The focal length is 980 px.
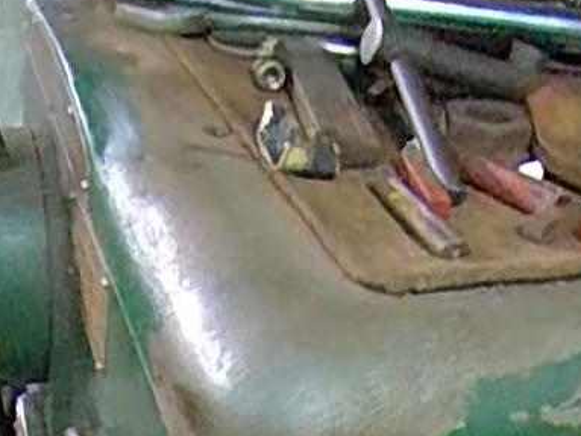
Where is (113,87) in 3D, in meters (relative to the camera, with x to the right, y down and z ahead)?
(-0.091, -0.066, 0.500)

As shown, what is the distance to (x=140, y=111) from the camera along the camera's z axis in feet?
1.543

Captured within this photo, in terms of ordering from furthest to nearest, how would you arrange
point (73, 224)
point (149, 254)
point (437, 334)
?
point (73, 224), point (149, 254), point (437, 334)

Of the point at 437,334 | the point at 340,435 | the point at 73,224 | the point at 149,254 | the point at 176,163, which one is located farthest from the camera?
the point at 73,224

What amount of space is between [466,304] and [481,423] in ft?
0.155

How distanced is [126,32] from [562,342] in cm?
35.0

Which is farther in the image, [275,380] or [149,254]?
[149,254]

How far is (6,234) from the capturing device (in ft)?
1.795

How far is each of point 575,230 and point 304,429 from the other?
0.570ft

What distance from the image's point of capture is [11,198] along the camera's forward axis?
1.874ft

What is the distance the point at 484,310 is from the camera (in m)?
0.351

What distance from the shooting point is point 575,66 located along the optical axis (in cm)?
62.1

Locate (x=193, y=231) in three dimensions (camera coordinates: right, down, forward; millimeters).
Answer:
(-38, 5, 385)

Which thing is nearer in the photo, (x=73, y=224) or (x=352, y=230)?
(x=352, y=230)

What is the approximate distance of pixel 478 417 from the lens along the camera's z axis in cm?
32.1

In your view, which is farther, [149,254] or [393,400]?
[149,254]

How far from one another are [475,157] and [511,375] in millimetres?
158

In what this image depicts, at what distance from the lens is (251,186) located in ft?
1.358

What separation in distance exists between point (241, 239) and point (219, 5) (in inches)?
10.36

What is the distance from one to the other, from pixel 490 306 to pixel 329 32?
0.302 m

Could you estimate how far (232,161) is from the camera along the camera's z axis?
0.436 metres

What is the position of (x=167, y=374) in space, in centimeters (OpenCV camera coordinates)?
(-4.5, 5.7, 35.2)

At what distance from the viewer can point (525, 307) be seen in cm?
35.5
